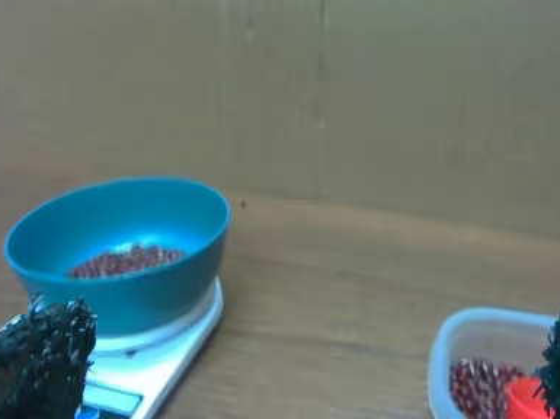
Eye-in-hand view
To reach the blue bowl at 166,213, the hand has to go left.
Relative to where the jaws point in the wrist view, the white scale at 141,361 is 0.21 m down.
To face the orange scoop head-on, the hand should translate 0.12 m right and 0.19 m down.
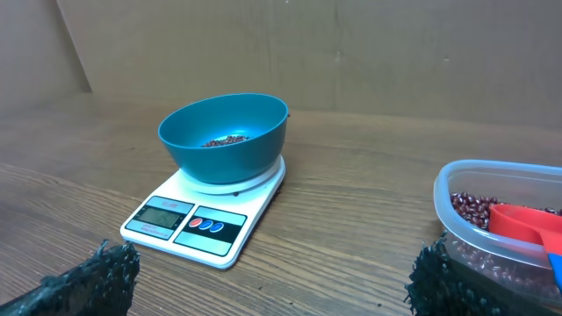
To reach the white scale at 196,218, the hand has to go left.
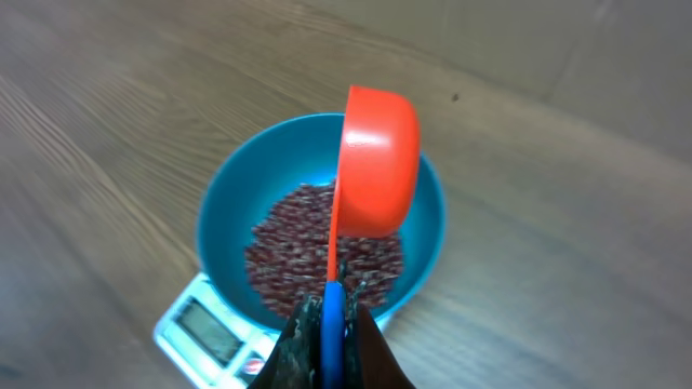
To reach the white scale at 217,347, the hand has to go left.
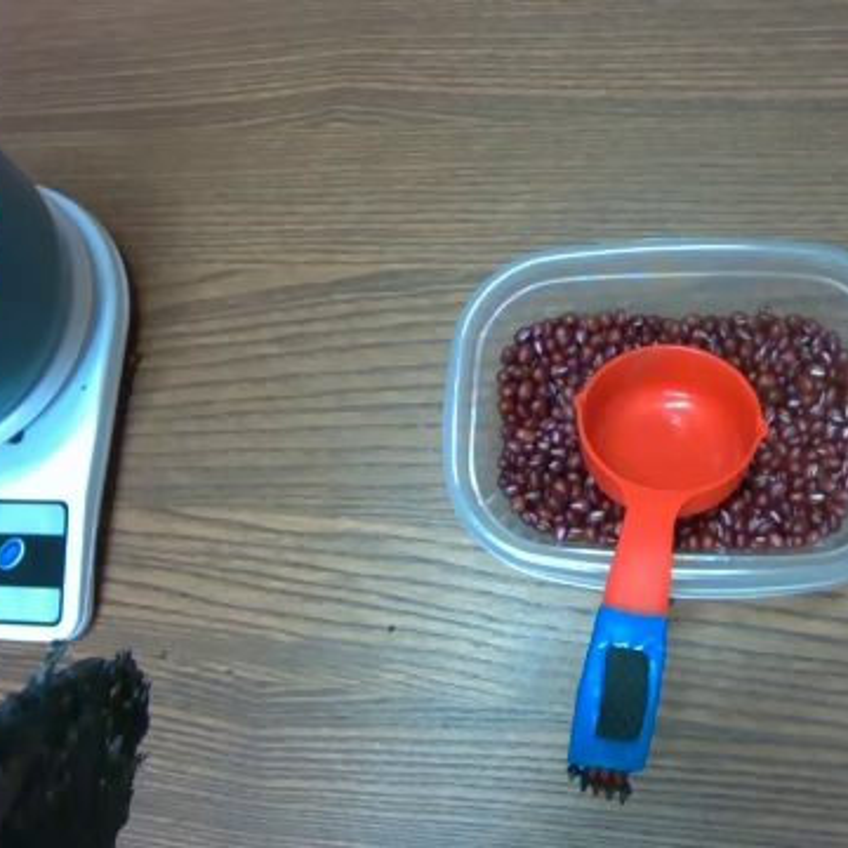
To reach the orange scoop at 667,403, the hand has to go right.
